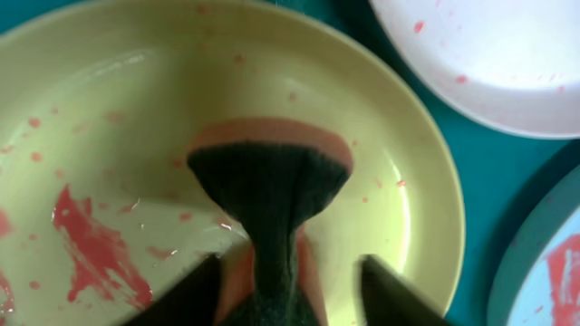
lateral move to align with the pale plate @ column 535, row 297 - 12.4 cm right
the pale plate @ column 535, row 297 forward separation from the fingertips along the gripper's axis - 3.3 cm
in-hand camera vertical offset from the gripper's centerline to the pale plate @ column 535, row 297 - 5.4 cm down
